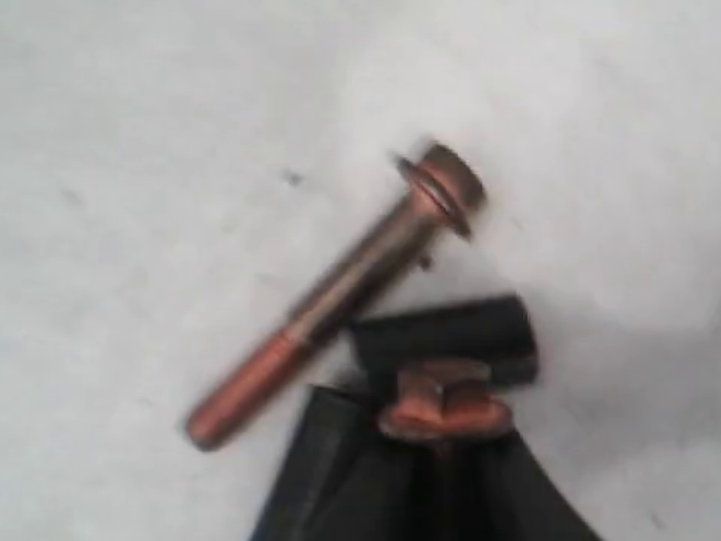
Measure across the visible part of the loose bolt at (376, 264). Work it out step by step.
Physical span ≈ 6.2 cm
Edge pixels: (252, 418), (462, 160)
Span in pixels = sqrt((462 - 252)^2 + (418 - 160)^2) = 333 px
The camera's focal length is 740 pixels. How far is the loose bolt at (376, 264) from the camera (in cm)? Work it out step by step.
Distance = focal length * physical span / span in pixels = 740 * 6.2 / 333 = 13.8 cm
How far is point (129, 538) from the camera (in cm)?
14.5
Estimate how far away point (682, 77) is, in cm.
14.9
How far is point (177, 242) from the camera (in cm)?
14.7
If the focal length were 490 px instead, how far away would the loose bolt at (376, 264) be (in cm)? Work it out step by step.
Distance = focal length * physical span / span in pixels = 490 * 6.2 / 333 = 9.1 cm
